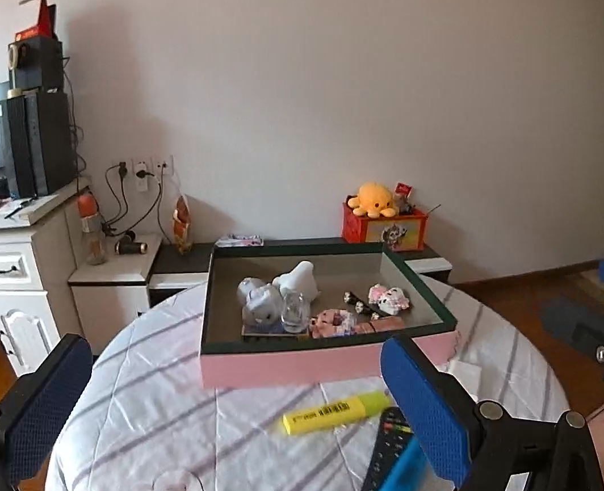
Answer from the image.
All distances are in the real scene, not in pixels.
> Quick check: how far is point x=330, y=101 from point x=319, y=125?
11 cm
> Work out how far point x=319, y=125 is from the camera's viewpoint.
137 cm
> What is the distance between the camera and point x=384, y=30?
129 cm
> So how far away from us is point x=409, y=28 in this picture?
131 cm
> Tell me the distance from the camera to point x=330, y=101.
135 cm
